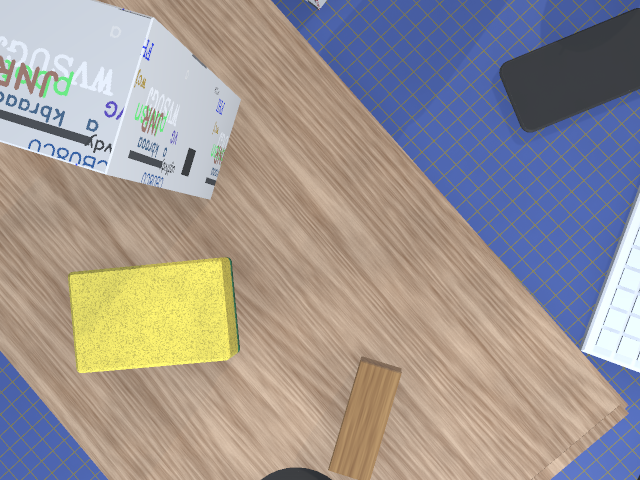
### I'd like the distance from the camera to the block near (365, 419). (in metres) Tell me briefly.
Maybe 0.575 m.

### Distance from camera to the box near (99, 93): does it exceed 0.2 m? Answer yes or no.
Yes.

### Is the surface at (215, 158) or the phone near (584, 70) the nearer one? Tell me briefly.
The surface at (215, 158).

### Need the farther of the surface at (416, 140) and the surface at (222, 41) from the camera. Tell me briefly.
The more distant is the surface at (416, 140).

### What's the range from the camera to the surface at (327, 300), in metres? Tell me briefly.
Estimated at 0.601 m.

